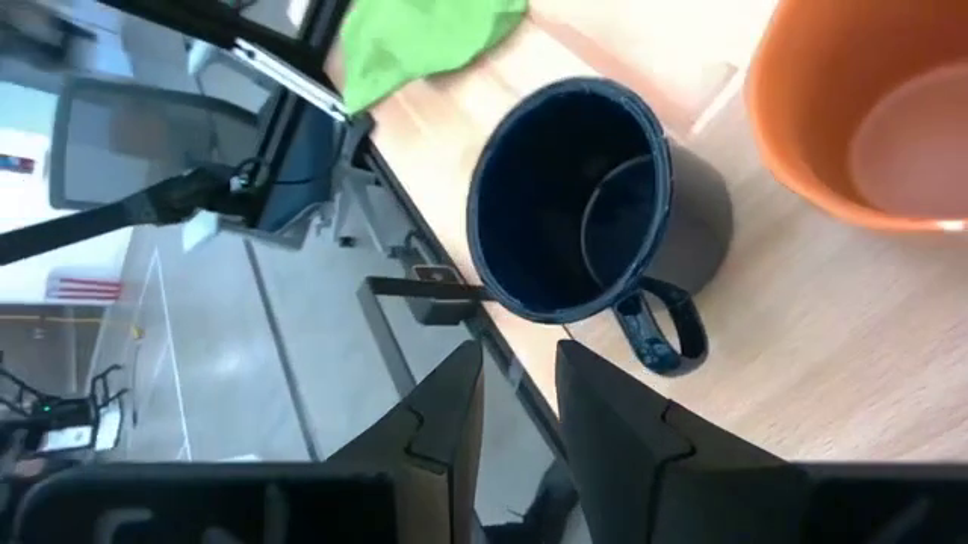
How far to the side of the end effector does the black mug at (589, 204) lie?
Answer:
Probably 0.05 m to the right.
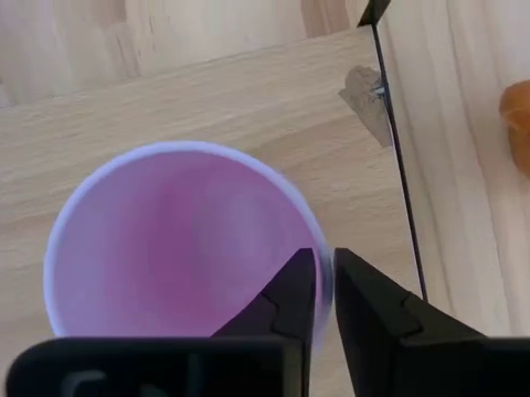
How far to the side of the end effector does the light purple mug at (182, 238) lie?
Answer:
Probably 0.06 m to the left.
